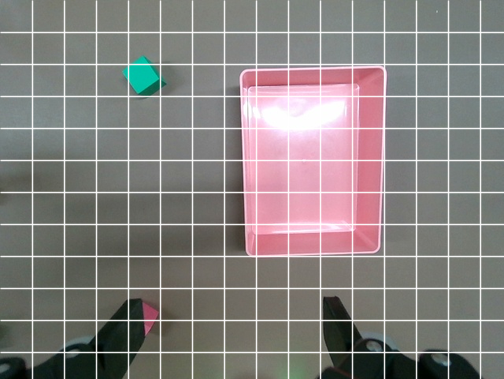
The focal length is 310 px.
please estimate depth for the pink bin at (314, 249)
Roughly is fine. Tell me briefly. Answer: Approximately 569 mm.
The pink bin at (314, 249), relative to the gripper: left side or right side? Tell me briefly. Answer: The answer is right.
